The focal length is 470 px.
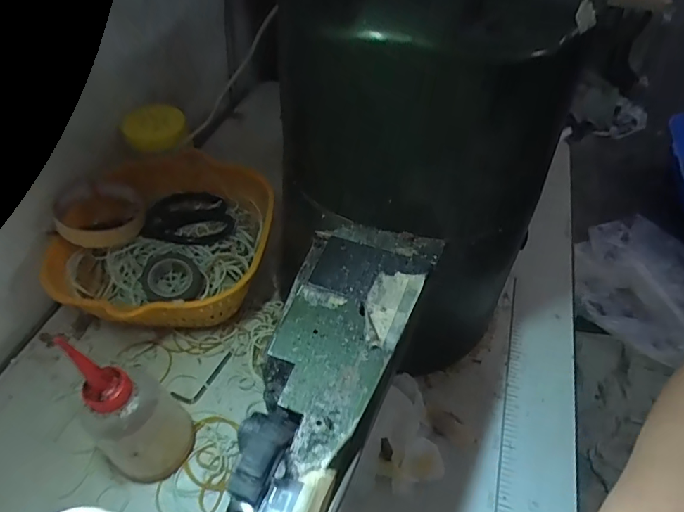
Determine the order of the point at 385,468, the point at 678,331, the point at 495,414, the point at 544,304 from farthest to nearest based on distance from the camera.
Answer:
the point at 678,331 > the point at 544,304 > the point at 495,414 > the point at 385,468

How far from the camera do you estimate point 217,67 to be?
2.323 feet

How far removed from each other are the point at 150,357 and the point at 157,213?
153 millimetres

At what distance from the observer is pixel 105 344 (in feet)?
1.524

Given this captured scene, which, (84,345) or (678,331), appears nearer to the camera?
(84,345)

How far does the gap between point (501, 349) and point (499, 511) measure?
155 millimetres

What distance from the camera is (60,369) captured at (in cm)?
44.1

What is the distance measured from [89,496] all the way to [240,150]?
52.0cm

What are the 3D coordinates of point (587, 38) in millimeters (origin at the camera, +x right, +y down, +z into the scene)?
(128, -114, 246)

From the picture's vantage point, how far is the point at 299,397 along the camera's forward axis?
0.810ft

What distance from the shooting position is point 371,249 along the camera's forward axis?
0.317 metres

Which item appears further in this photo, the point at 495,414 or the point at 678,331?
the point at 678,331

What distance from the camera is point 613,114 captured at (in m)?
1.737

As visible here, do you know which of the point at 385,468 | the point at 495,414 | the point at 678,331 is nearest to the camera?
the point at 385,468

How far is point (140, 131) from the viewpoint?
539mm

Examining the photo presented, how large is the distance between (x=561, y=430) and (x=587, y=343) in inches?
39.05

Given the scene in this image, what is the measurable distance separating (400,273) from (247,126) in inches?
20.02

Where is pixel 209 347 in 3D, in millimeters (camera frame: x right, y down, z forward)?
(-132, 91, 469)

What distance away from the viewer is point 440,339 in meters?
0.515

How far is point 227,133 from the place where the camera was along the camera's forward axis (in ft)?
2.414

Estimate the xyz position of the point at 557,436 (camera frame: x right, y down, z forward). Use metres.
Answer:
(0.193, 0.162, 0.423)

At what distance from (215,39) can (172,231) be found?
0.360 m
